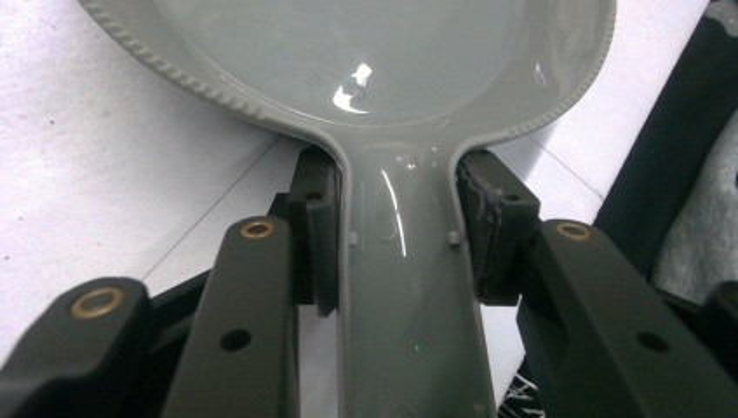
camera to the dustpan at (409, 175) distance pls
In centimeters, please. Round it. approximately 10 centimeters
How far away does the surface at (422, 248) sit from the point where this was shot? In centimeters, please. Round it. approximately 9 centimeters
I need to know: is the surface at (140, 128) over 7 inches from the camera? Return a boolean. false
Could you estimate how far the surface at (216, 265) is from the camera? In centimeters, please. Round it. approximately 7 centimeters
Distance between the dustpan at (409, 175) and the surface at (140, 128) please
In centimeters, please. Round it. approximately 8 centimeters
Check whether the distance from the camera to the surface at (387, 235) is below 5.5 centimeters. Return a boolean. false
